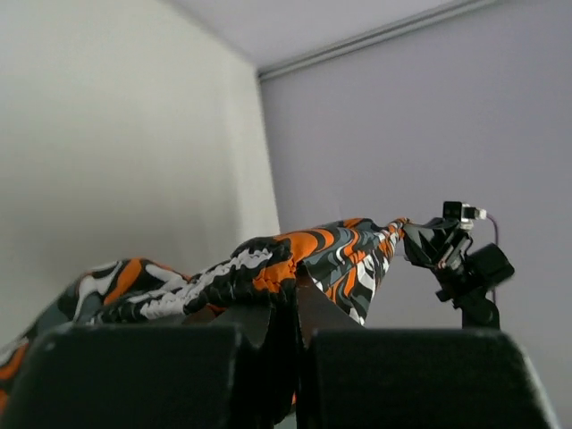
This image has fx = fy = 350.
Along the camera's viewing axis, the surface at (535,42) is 0.768 metres out.
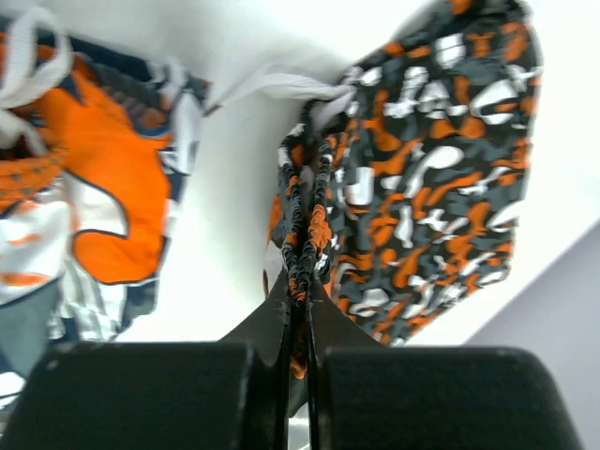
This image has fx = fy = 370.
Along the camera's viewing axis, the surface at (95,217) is 0.209 metres out.
